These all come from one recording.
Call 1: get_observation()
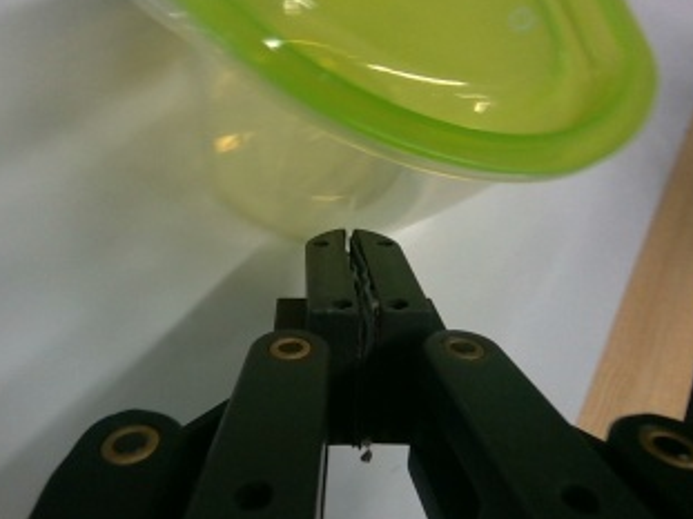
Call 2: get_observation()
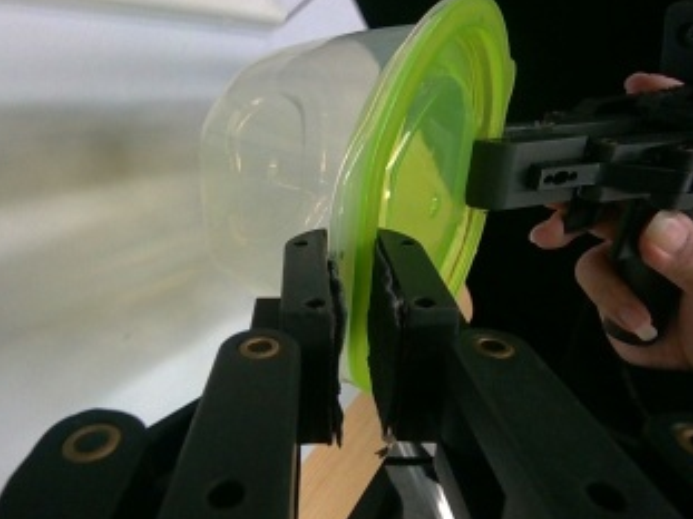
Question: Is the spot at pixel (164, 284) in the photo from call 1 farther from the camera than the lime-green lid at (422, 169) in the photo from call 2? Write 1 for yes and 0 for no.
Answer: 0

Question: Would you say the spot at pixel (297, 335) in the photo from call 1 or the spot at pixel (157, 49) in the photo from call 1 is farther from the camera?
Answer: spot at pixel (157, 49) in the photo from call 1

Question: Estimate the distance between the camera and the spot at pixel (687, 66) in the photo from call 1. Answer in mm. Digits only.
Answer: 265

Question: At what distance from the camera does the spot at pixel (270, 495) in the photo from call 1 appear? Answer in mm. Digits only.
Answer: 48

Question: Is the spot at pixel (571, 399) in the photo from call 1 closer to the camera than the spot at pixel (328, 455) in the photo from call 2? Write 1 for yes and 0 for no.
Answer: 1

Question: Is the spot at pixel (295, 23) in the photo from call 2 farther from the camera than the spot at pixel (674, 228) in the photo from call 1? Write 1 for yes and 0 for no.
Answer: 1

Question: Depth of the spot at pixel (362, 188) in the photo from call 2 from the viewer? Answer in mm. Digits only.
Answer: 103

